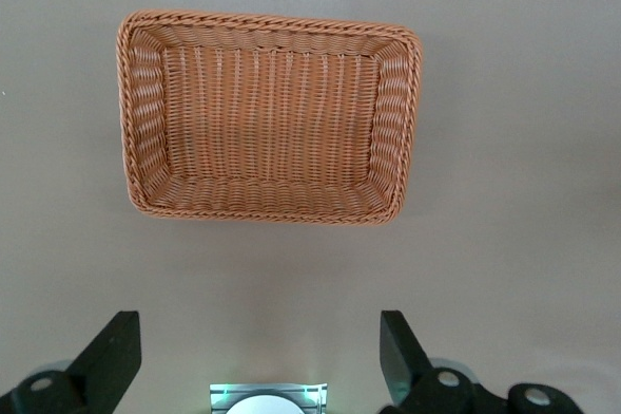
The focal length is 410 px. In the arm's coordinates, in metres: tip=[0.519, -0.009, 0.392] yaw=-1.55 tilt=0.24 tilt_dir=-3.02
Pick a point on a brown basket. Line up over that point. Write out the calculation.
Brown basket: pixel (258, 117)
Going straight down, the gripper lands at: (270, 116)
Gap right in the picture ≈ -0.016 m
Gap up in the picture ≈ -0.001 m
Picture right, in the arm's axes = (cos(yaw), sin(yaw)) = (cos(-1.55), sin(-1.55)) = (0.021, -1.000)
Picture up, in the arm's axes = (-sin(yaw), cos(yaw)) = (1.000, 0.021)
Move = gap right * picture right + gap up * picture up = -0.016 * (0.021, -1.000) + (-0.001) * (1.000, 0.021) = (-0.001, 0.016) m
Goal = tip + move = (0.519, -0.009) + (-0.001, 0.016) = (0.518, 0.007) m
Distance to move = sqrt((-0.001)^2 + 0.016^2) = 0.016 m
Lined up to begin with (within 0.02 m)? 0.016 < 0.02, so yes
